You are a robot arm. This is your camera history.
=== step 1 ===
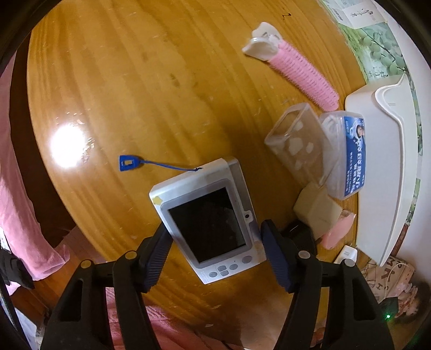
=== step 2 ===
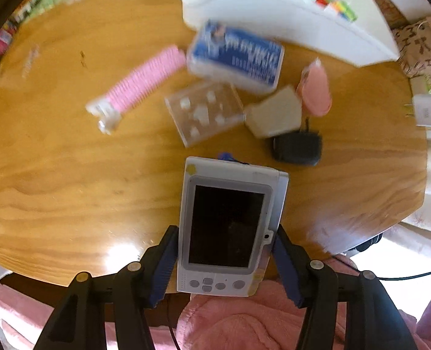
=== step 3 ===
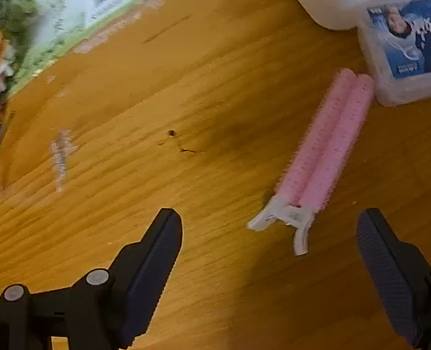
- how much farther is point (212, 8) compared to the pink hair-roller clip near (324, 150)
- 7.6 cm
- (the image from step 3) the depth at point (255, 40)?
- 20.9 cm
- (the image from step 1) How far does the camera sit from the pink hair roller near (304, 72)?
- 17.5 cm
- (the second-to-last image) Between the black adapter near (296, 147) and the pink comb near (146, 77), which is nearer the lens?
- the pink comb
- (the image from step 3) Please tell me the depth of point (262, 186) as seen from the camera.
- 18.5 cm
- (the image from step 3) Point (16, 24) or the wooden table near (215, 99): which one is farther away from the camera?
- point (16, 24)
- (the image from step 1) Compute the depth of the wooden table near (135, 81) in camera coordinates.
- 15.8 cm
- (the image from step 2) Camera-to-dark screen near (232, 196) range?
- 9.8 cm
